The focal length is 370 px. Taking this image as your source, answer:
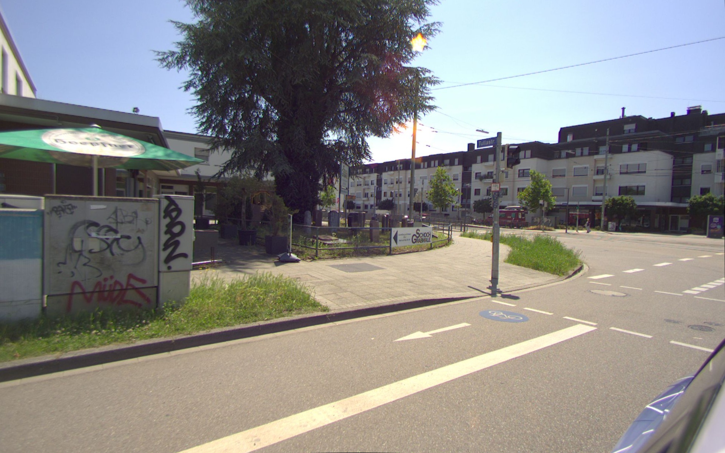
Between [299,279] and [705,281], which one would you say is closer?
[299,279]

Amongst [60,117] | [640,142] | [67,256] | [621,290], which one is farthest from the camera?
[640,142]

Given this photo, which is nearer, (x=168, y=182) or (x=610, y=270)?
(x=610, y=270)

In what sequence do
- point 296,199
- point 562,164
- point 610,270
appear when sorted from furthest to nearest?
point 562,164 > point 296,199 > point 610,270

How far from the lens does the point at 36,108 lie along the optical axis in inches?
403

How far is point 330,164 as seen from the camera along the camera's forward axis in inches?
792

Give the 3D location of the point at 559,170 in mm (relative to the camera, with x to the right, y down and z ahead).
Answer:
(30828, -7615, 57275)

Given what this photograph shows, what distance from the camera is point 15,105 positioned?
32.7ft

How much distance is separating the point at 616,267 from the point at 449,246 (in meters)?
5.69

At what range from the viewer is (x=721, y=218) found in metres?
39.5

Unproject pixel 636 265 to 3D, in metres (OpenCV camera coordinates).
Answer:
(9.96, 1.48, 13.37)

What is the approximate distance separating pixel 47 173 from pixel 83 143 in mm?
5163

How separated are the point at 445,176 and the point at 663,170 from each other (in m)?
27.7

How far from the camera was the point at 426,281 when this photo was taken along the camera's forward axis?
8.10m

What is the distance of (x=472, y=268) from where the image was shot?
33.2 feet

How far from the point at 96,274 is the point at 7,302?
0.84m

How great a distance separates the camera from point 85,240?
14.7ft

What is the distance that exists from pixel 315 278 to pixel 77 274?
4057 mm

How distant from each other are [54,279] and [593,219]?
60.9 m

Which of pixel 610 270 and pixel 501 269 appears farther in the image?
pixel 610 270

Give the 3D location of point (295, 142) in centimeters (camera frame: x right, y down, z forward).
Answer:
(-312, -387, 1896)

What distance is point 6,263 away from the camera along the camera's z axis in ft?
13.6

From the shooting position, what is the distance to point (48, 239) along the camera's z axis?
4294 mm
